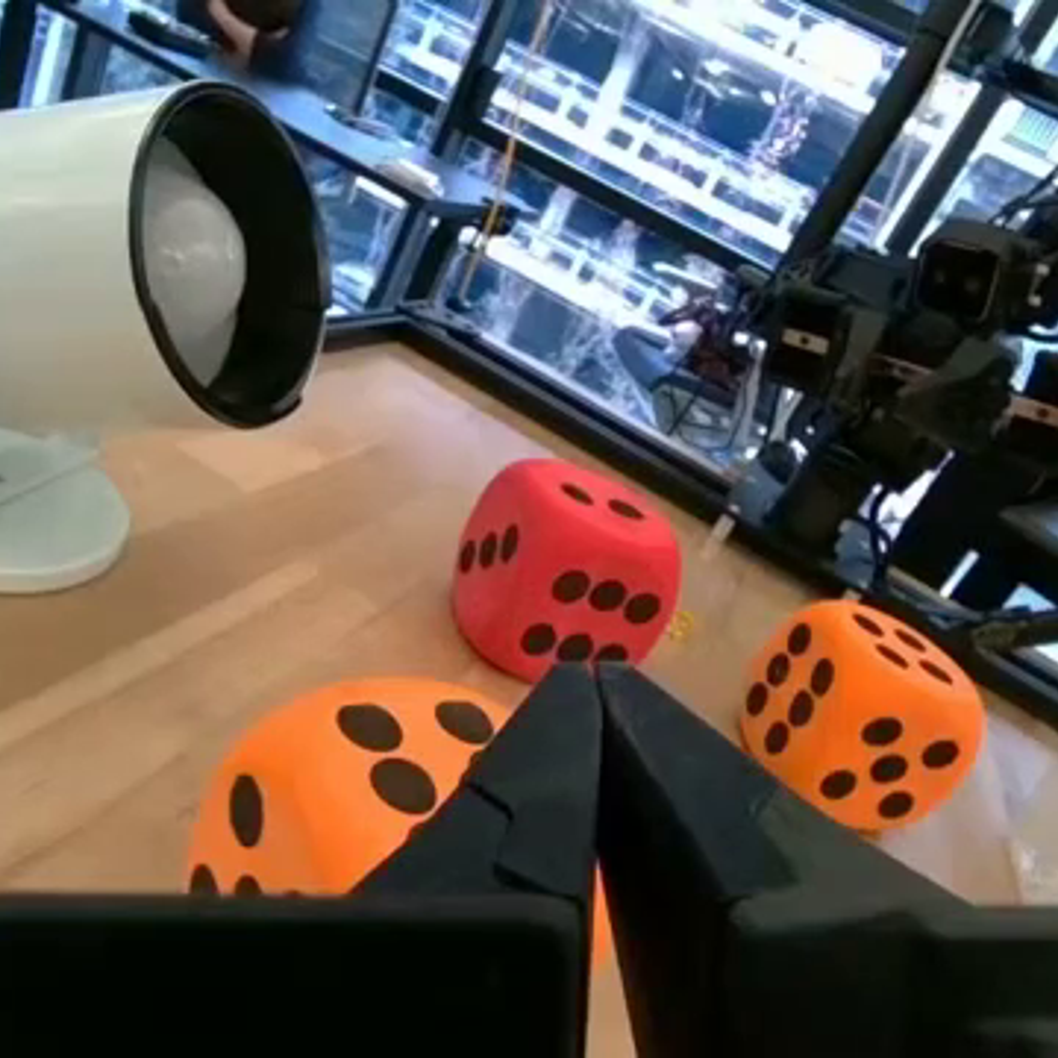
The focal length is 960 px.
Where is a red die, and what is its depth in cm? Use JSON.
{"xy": [571, 553], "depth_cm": 43.3}
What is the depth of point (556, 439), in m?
0.776
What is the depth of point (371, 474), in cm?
56.2
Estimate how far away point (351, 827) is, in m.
0.214
